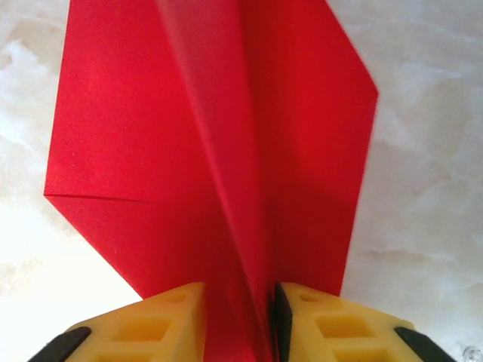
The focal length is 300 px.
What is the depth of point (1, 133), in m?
0.100
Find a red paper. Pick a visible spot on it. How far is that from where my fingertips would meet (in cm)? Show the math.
Where the fingertips would meet: pixel (243, 296), depth ~ 9.3 cm
Red paper: pixel (213, 121), depth ~ 9.6 cm
Forward = object depth - fingertip depth = 9.6 - 9.3 = 0.3 cm
Right of the fingertips ~ -1.0 cm
Down from the fingertips ~ -5.6 cm
Total distance = sqrt(forward**2 + right**2 + down**2) = sqrt(0.3**2 + (-1.0)**2 + (-5.6)**2) = 5.7 cm
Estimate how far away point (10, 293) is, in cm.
10.5
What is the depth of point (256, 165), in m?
0.098
